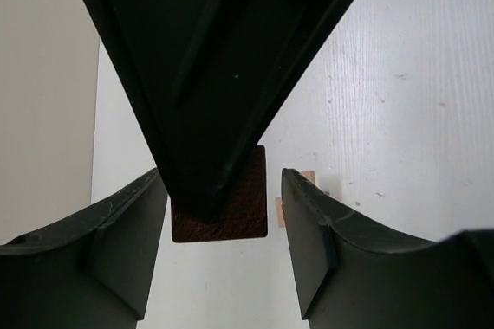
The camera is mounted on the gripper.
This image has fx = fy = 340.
Seen from the wrist camera, the dark reddish-brown block is offset from the fingertips by 0.8 centimeters to the right.
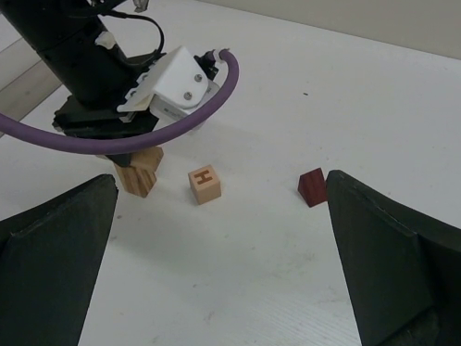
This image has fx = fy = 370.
Seen from the wrist camera, the dark reddish-brown block is offset from the fingertips by 9.9 centimeters to the right.
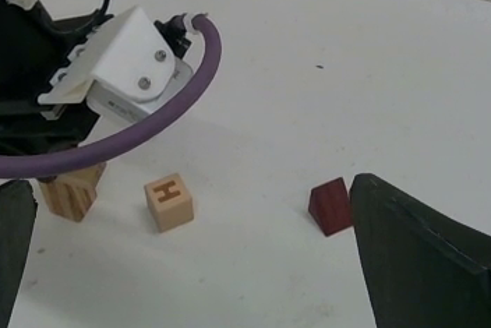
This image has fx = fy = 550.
Seen from the wrist camera, the dark reddish-brown block is offset from the fingertips by 9.9 centimeters to the right.
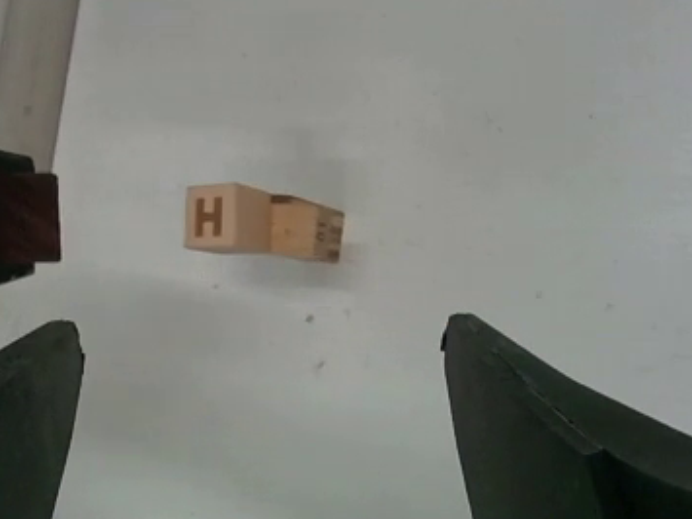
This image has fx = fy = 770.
Seen from the wrist camera, the dark reddish-brown block is offset from the fingertips by 8.3 centimeters to the left.
